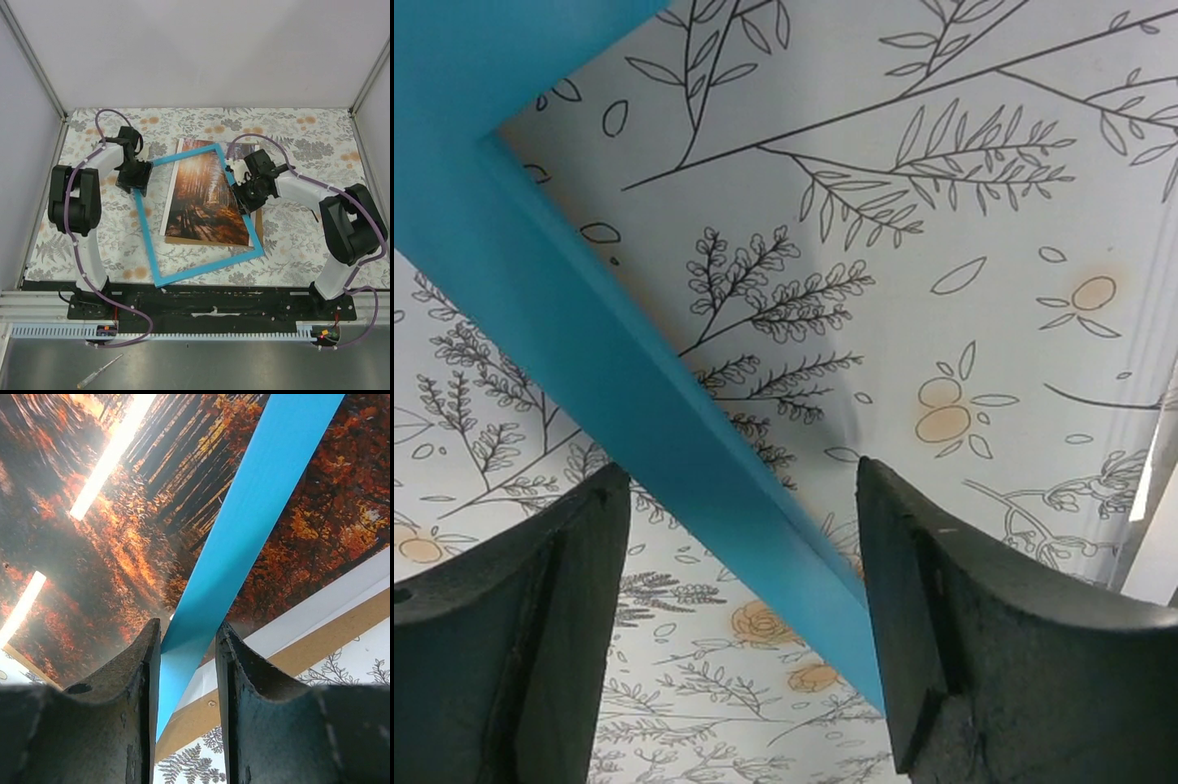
the spot at pixel (1170,500) camera depth (meters): 0.178
the spot at pixel (653,172) camera depth (meters): 0.109
the frame bar at (626,344) camera depth (meters): 0.115
the spot at pixel (958,646) camera depth (meters): 0.081
the spot at pixel (833,629) camera depth (meters): 0.176
the spot at pixel (796,699) camera depth (meters): 0.232
